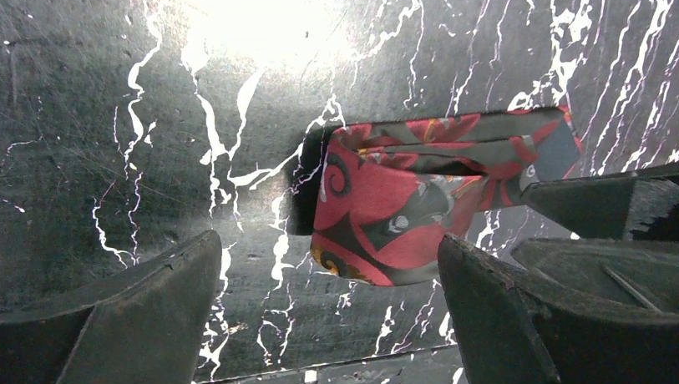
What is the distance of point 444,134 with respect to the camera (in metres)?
0.229

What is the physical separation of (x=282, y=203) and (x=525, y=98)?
193 millimetres

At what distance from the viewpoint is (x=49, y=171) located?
5.74 inches

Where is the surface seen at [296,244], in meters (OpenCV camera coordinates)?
(-0.025, 0.031, 0.212)

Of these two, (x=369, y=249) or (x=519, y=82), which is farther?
(x=519, y=82)

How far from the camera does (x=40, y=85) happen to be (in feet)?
0.448

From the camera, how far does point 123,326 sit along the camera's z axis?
7.8 centimetres

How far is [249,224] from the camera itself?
0.637 ft

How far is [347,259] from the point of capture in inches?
7.02

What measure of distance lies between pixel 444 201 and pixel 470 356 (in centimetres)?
7.5

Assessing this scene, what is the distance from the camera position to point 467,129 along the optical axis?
23.6 cm

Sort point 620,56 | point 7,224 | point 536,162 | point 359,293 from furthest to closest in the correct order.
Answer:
1. point 620,56
2. point 536,162
3. point 359,293
4. point 7,224

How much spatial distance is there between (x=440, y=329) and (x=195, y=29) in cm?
27.9

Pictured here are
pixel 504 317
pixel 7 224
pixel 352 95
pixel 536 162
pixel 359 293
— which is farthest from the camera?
pixel 536 162

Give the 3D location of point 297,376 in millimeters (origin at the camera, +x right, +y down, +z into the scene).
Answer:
(-29, 128, 246)

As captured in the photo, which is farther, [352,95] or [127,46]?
[352,95]

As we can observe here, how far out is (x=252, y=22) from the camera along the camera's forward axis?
0.541 ft

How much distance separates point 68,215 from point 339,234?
12.1cm

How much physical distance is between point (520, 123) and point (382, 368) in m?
0.214

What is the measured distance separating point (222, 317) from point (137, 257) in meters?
0.060

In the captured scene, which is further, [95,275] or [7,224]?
[95,275]

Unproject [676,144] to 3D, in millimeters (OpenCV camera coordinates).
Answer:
(367, -52, 394)

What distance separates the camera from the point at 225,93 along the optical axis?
16.9 cm
